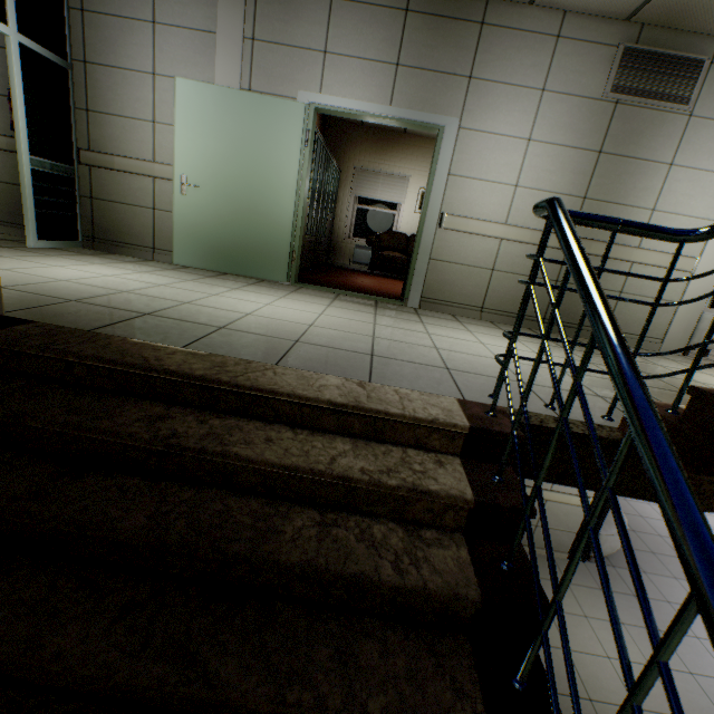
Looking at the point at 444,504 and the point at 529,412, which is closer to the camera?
the point at 444,504

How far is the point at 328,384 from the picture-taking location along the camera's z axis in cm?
174

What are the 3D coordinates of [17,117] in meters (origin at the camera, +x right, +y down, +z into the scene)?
(-3.50, -2.46, 3.67)

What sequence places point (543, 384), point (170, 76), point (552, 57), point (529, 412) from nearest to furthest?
point (529, 412), point (543, 384), point (552, 57), point (170, 76)

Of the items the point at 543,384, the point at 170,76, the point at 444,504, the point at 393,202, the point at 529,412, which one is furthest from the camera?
the point at 393,202

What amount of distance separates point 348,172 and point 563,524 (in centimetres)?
859

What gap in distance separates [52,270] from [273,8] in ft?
11.7

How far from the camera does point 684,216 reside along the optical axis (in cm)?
421

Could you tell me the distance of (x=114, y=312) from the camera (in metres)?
2.25

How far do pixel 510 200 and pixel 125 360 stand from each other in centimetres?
436

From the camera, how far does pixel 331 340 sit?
2.50 meters

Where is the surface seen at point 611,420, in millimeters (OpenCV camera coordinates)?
(1370, 339, 1918)

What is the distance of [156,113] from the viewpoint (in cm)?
423

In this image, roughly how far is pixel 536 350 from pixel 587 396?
1158 mm

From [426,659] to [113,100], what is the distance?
5929 millimetres

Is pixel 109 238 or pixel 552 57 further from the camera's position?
pixel 109 238

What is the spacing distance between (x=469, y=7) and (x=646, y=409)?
485 centimetres

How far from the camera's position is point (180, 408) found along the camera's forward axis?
1628 mm

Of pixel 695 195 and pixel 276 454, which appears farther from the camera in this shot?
pixel 695 195

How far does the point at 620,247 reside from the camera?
169 inches

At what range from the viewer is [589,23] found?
374 cm

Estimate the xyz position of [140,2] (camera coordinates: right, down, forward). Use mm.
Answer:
(-2389, -3899, 3930)

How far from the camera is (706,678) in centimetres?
425
